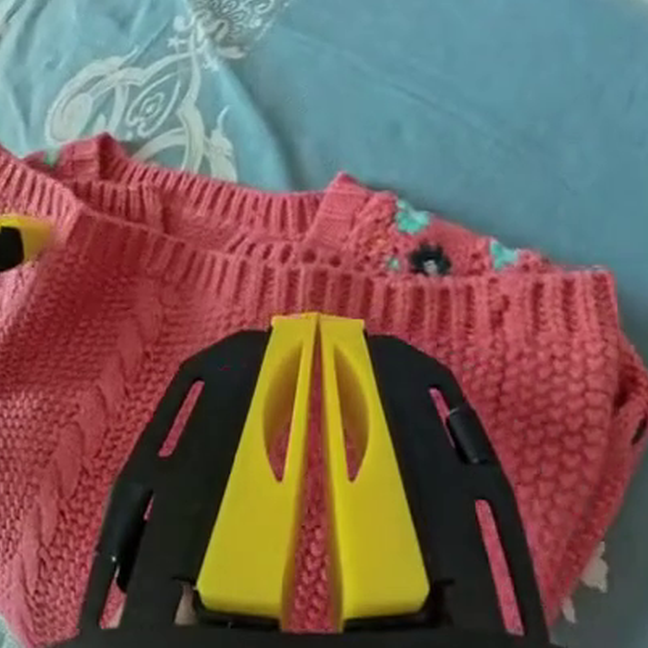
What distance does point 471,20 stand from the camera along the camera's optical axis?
0.25 metres

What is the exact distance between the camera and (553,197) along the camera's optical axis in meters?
0.23

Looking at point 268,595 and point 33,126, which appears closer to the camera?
point 268,595

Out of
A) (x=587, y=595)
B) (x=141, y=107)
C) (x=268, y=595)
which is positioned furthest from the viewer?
(x=141, y=107)

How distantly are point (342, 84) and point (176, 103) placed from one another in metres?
0.13

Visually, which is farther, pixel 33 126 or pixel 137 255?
pixel 33 126

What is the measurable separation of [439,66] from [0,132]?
0.41 metres

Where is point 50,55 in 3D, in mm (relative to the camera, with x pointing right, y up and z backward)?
(-274, 272, -359)

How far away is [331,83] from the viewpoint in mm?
273

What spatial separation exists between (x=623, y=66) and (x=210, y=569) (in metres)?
0.33

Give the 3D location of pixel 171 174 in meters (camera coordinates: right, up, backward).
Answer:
(-0.105, 0.103, -0.291)

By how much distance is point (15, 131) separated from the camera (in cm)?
35.5

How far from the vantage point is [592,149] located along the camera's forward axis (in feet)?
0.74

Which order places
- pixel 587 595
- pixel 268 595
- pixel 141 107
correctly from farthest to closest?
pixel 141 107 > pixel 587 595 > pixel 268 595

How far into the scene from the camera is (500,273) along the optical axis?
0.21 metres

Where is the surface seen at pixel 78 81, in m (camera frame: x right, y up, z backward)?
(-0.223, 0.222, -0.341)

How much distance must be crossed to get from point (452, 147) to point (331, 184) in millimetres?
76

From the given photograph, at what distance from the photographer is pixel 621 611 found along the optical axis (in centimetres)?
19.4

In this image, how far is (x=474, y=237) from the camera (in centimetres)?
22.1

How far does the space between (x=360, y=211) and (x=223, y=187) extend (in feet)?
0.32

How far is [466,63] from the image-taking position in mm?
251

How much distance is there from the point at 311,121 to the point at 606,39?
8.11 inches
